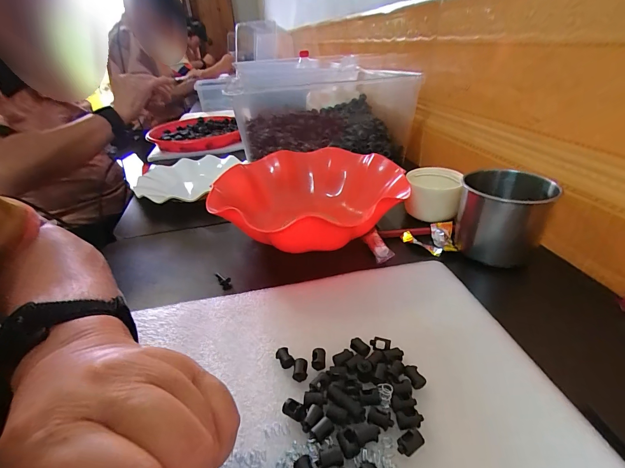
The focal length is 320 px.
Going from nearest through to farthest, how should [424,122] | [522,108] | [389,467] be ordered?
[389,467]
[522,108]
[424,122]

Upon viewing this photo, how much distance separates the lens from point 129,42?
1.193 meters

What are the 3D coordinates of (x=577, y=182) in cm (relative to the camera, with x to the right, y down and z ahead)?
(25.7, -5.0, 31.2)

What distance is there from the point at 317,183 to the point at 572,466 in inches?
15.27

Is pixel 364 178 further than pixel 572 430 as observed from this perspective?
Yes

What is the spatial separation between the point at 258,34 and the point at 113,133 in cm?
132.6

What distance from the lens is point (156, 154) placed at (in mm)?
711

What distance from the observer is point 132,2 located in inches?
66.88

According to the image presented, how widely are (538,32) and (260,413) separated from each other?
0.445 metres

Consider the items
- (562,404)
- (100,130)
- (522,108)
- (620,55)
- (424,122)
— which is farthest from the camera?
(100,130)

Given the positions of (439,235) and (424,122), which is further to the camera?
(424,122)

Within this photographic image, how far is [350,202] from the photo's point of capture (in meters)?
0.429

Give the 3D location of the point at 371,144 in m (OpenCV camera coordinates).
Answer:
(0.098, -0.148, 0.532)

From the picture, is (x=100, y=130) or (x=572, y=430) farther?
(x=100, y=130)

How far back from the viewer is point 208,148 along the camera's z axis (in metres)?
0.698

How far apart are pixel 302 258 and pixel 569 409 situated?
0.241 m

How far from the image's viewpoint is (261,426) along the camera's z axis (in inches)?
7.73

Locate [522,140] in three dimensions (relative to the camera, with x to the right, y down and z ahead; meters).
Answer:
(0.241, -0.108, 0.369)

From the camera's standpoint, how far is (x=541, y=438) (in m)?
0.179

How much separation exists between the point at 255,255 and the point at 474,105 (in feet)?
1.153

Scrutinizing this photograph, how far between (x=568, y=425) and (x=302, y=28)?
1.339 meters

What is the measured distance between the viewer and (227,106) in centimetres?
111.7

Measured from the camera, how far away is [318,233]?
0.300 meters
